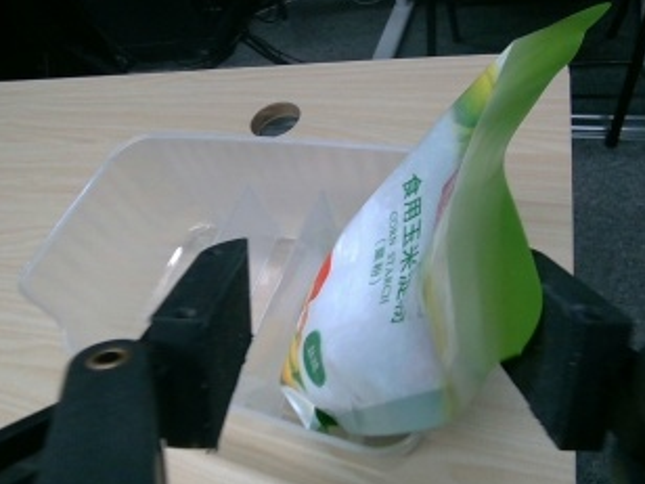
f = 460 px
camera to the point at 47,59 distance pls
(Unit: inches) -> Its depth is about 57.5 in.
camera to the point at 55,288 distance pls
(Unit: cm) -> Depth: 27.3 cm.
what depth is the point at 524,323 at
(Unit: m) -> About 0.077 m from the camera.
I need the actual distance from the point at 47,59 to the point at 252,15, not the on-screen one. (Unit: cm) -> About 80.4 cm.
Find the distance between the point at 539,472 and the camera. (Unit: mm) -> About 223 mm.
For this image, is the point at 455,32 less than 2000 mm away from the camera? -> Yep
